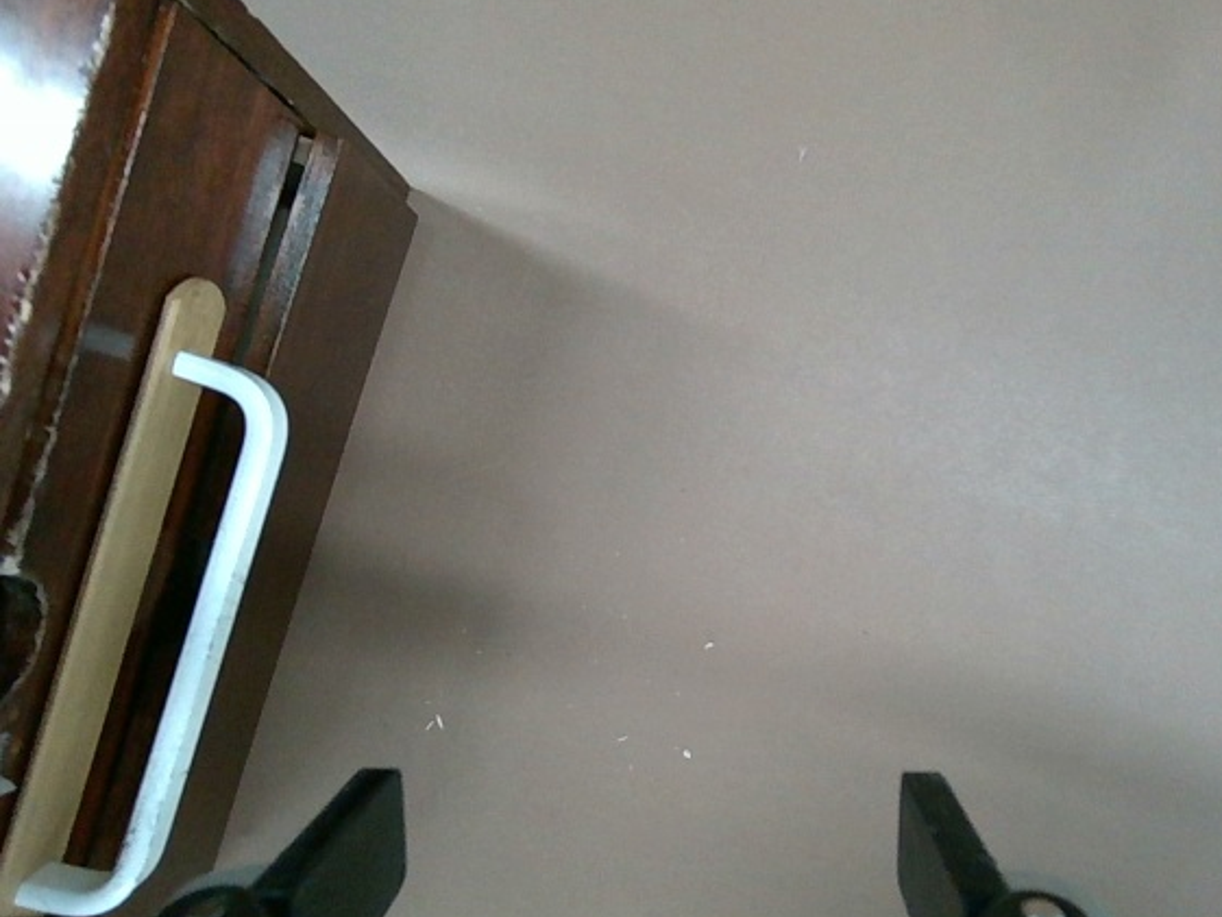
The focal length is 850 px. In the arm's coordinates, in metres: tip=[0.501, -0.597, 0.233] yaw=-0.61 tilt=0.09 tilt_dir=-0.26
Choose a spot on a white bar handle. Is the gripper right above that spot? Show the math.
White bar handle: at (66, 889)
Where the gripper would land: (640, 600)
Offset right in the image ≈ -0.168 m
Offset up in the image ≈ -0.051 m
Image right, in the arm's axes = (cos(yaw), sin(yaw)) = (cos(-0.61), sin(-0.61)) = (0.820, -0.573)
Image up, in the arm's axes = (-sin(yaw), cos(yaw)) = (0.573, 0.820)
Move = offset right × image right + offset up × image up = -0.168 × (0.820, -0.573) + (-0.051) × (0.573, 0.820) = (-0.167, 0.054) m
Target = tip + move = (0.501, -0.597) + (-0.167, 0.054) = (0.334, -0.543) m
Distance to move = √((-0.167)² + 0.054²) = 0.176 m
Lined up (within 0.02 m)? 0.176 ≥ 0.02, so no
